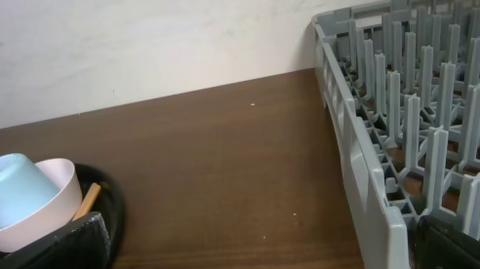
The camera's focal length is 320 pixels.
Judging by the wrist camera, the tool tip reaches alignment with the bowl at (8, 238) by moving down.
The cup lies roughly 33.9 centimeters from the fingertips.
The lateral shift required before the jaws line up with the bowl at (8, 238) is 24.9 centimeters left.
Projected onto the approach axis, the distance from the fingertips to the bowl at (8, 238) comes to 16.0 centimeters.
